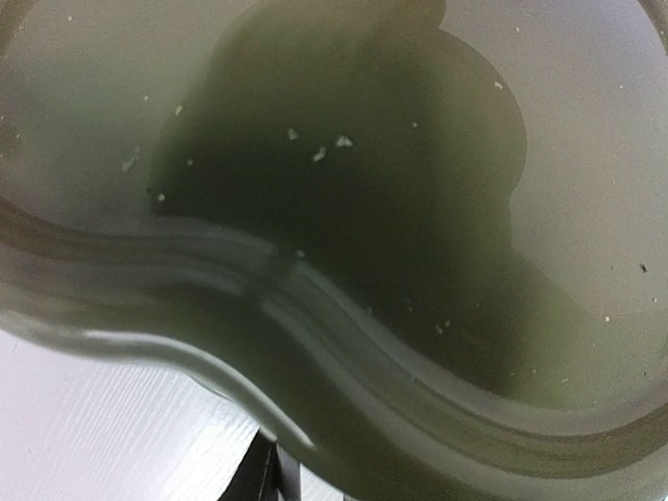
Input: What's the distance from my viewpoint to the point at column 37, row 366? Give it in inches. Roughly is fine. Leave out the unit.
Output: 6
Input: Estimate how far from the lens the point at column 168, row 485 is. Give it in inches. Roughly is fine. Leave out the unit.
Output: 6
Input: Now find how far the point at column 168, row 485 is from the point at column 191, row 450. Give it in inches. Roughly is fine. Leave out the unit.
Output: 1
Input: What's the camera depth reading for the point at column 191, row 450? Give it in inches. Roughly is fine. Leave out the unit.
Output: 6
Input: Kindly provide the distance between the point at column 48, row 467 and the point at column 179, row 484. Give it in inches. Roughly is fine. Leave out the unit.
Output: 4
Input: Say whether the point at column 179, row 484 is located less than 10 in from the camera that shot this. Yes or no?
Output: Yes.
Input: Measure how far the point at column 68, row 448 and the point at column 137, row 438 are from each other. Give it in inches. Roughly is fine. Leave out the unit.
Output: 2
